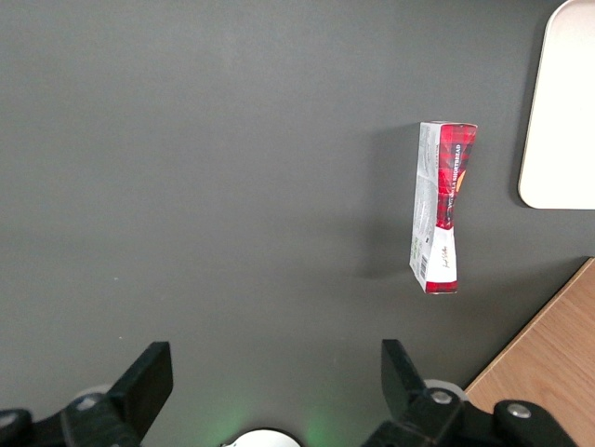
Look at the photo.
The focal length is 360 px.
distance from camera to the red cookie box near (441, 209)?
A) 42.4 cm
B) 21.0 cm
A
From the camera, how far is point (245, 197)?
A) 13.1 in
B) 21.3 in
B
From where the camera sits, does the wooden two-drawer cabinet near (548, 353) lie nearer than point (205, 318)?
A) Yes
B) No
A
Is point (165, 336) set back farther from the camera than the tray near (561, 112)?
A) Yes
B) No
A
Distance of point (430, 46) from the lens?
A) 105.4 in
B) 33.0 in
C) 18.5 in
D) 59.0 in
C
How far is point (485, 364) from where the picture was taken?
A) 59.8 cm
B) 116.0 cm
A
